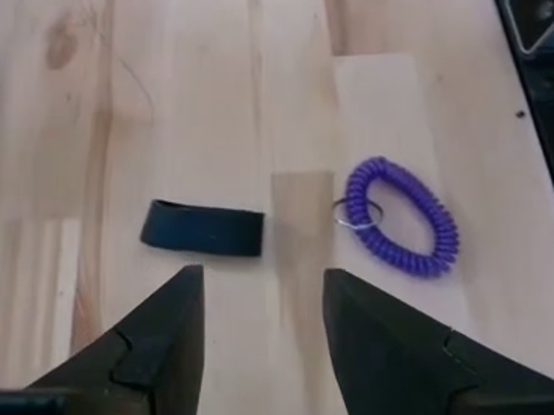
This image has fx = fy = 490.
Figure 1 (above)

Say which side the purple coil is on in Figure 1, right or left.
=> right
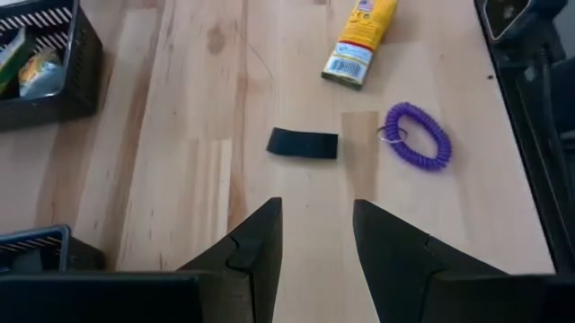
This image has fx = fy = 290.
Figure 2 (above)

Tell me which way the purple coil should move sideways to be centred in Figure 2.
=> left
